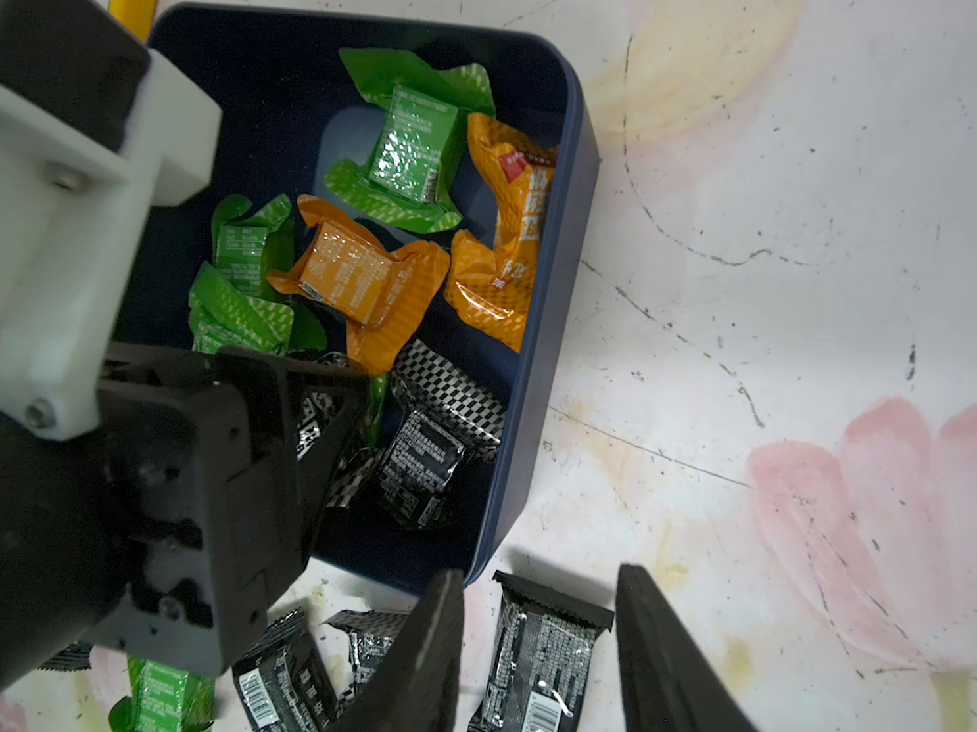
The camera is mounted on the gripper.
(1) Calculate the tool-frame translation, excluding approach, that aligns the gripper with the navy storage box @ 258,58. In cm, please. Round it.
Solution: Left: 13 cm and up: 11 cm
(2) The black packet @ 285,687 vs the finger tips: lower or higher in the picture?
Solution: Lower
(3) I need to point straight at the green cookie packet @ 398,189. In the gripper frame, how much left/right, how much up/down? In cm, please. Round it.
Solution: Left: 6 cm and up: 6 cm
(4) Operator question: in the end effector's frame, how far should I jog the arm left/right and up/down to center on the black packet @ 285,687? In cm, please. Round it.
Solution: Left: 13 cm and down: 16 cm
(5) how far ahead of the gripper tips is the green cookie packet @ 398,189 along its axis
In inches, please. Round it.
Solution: 6 in
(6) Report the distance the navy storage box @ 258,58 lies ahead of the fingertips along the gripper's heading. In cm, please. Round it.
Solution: 18 cm
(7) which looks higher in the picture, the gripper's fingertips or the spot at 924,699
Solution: The gripper's fingertips
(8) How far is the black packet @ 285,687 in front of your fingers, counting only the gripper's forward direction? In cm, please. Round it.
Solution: 6 cm
